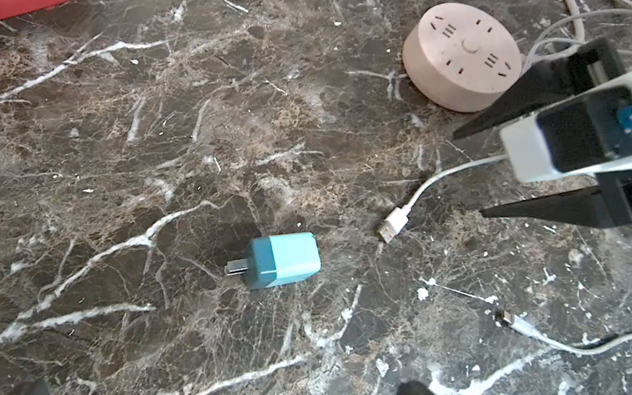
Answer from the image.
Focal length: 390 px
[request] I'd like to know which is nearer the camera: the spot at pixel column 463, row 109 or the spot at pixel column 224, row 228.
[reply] the spot at pixel column 224, row 228
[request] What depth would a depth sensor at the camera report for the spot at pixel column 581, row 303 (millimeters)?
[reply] 375 mm
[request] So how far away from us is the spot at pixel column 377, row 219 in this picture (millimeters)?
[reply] 342 mm
